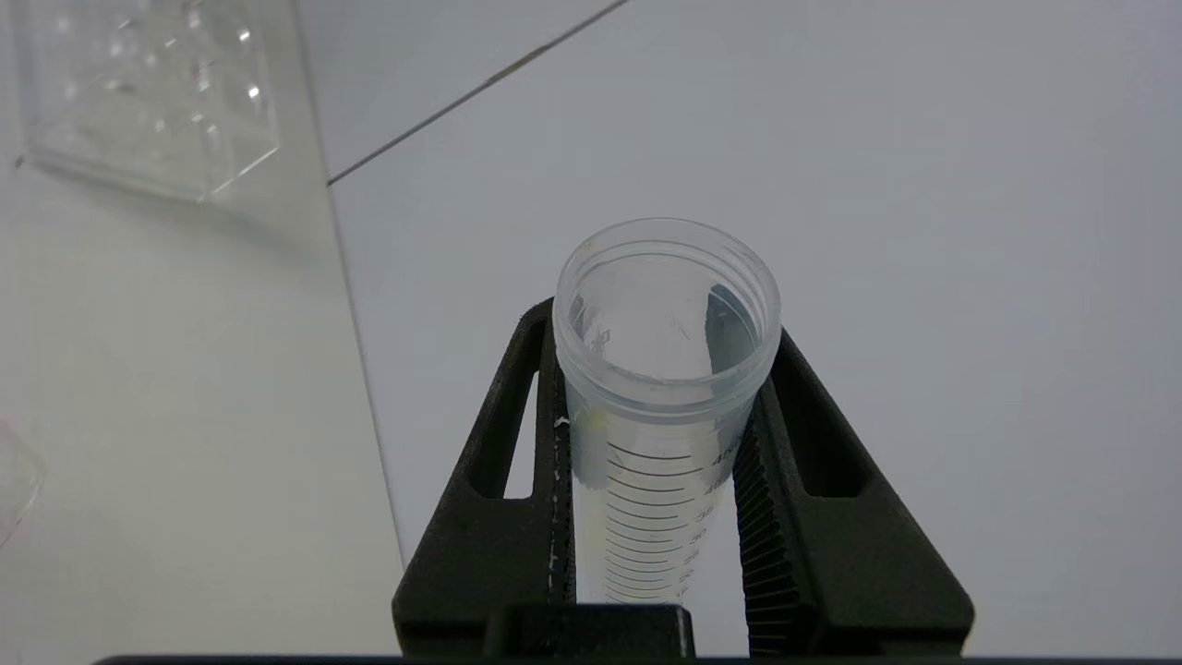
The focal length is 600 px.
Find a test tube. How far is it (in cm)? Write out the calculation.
Location: (658, 469)
Edges: (568, 410), (749, 410)
Apparent span = 749 - 568 = 181 px
Real span ≈ 4.0 cm
Depth = focal length * real span / apparent span = 600 * 4.0 / 181 = 13.3 cm
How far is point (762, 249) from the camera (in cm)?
30.2
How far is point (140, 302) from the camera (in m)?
0.304
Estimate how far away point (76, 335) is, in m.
0.274
